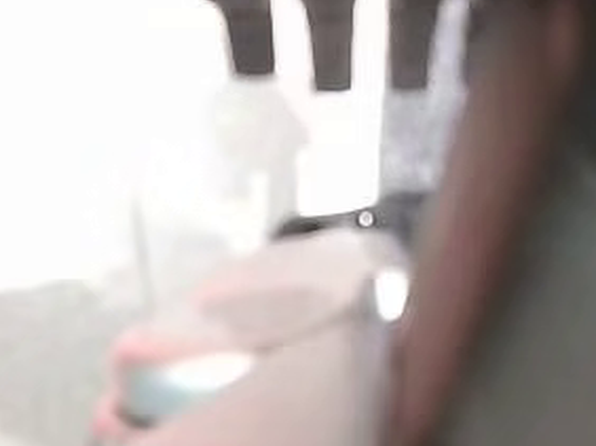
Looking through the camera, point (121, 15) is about fifty-three centimetres away.
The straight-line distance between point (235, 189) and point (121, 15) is seventeen centimetres.
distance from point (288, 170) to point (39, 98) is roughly twenty-one centimetres
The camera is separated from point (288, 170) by fifty-two centimetres.
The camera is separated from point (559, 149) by five centimetres.
